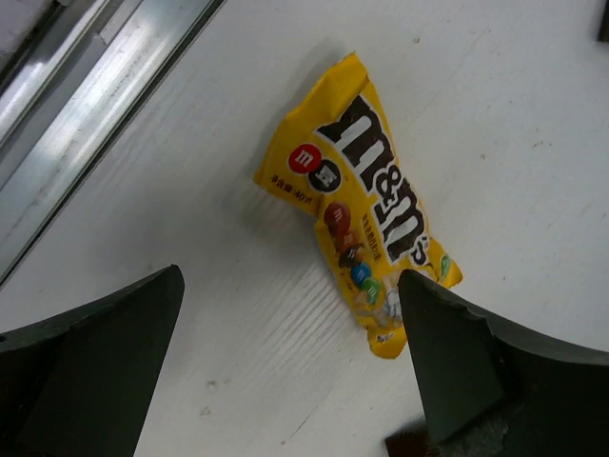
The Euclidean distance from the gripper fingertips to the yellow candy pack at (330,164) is 5 cm.
